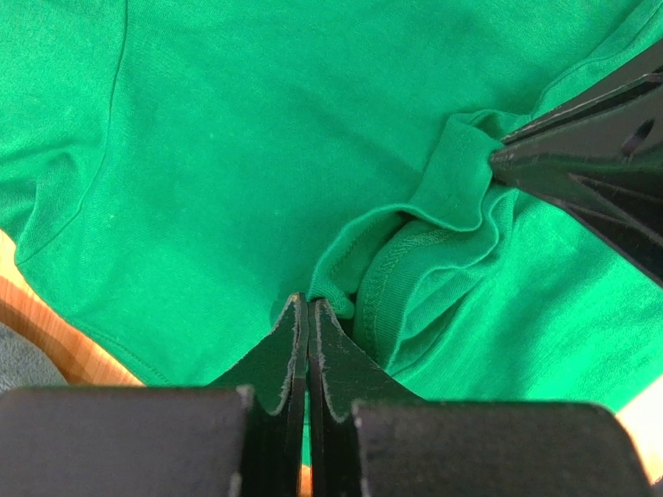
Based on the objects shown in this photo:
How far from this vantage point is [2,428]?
0.031 m

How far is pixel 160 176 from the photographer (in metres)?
0.217

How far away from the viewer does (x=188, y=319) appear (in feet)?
0.791

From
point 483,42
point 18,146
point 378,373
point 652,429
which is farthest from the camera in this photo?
point 652,429

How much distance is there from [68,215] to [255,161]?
10.2 centimetres

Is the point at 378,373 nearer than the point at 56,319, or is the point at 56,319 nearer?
the point at 378,373

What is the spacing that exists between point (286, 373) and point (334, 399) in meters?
0.016

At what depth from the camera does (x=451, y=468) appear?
30 millimetres

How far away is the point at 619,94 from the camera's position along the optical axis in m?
0.116

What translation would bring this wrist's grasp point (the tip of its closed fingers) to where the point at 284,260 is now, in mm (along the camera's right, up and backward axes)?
(-16, 14, -77)

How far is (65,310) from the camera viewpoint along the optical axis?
0.233 m

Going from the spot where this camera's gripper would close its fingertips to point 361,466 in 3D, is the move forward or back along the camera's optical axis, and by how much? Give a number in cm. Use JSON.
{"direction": "back", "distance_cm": 11.8}

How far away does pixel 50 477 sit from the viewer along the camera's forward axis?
0.094ft

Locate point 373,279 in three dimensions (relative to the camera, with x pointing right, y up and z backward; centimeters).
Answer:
(1.5, -1.1, -16.2)

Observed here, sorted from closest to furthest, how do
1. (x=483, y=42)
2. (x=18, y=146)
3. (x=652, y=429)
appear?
(x=483, y=42) → (x=18, y=146) → (x=652, y=429)

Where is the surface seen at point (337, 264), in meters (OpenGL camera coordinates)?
(0.002, -0.006, -0.163)

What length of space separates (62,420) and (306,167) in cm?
18.8

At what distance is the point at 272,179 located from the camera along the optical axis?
0.706ft

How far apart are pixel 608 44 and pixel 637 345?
0.134 metres

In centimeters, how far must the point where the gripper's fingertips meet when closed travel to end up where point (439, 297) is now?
6.6

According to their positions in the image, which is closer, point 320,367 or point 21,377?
point 320,367

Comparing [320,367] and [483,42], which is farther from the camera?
[483,42]

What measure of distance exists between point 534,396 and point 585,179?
0.131 meters

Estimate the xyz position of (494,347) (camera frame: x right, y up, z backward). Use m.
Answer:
(0.079, -0.049, -0.222)

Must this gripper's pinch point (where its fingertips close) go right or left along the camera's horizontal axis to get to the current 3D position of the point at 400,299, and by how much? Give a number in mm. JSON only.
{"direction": "right", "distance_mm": 31}

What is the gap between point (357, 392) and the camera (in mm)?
75

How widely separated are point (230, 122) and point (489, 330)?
0.159 m
